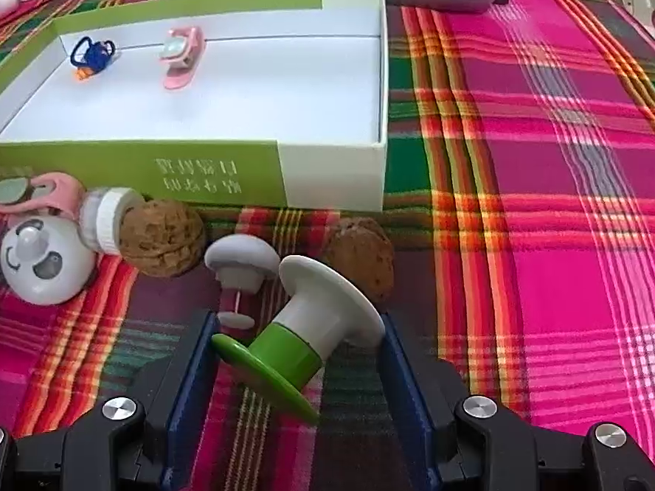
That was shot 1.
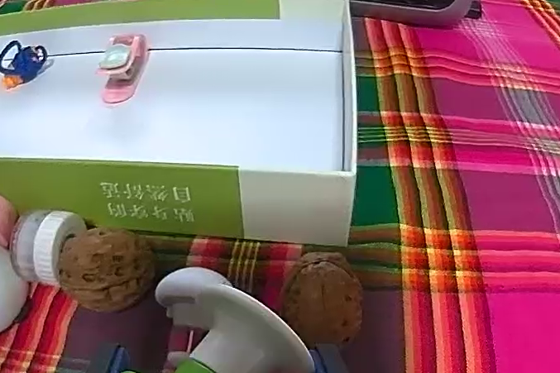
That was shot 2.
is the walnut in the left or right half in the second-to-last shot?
left
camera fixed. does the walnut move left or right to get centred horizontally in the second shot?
right
